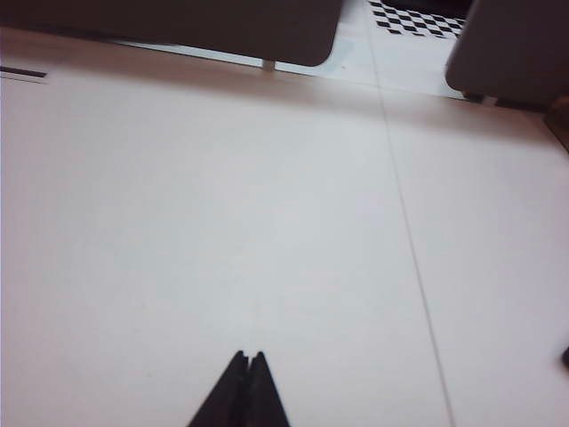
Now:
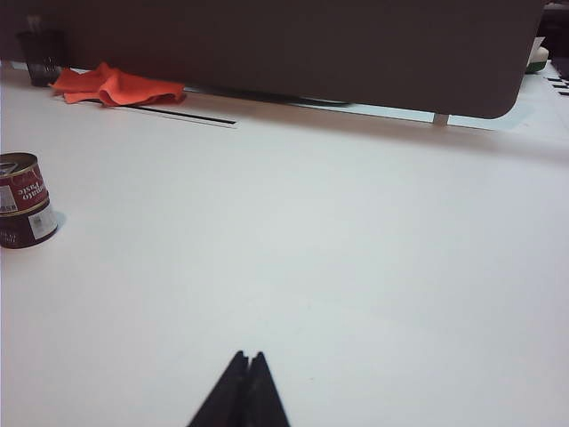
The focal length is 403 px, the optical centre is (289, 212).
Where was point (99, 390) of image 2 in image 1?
out of view
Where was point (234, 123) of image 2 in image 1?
[44, 75]
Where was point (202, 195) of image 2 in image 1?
[17, 187]
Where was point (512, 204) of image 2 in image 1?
[321, 165]
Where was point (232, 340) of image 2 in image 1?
[72, 357]
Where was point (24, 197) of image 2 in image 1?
out of view
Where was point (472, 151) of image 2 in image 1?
[295, 104]
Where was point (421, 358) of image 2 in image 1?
[238, 335]
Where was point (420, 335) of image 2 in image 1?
[239, 314]
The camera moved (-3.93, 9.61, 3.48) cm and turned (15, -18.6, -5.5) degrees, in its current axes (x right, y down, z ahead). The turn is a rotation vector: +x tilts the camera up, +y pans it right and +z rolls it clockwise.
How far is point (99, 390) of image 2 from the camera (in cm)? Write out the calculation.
Match in image 1: out of view, so can't triangulate
Depth: about 25.2 cm
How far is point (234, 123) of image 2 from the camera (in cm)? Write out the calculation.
Match in image 1: (44, 75)
Lens distortion: small
Without the rotation = (44, 75) rotated by (-15, 18.6, 5.5) degrees = (213, 182)
Shift in y = 182 - 123 = 59 px
Pixels from centre = 182 - 212 = -30 px
Depth = (focal length * move down - pixels from centre * move ahead) / shift = (403 * 9.61 - (-30) * 3.48) / 59 = (3872.83 - (-104.4)) / 59 = 3977.23 / 59 = 67.4 cm
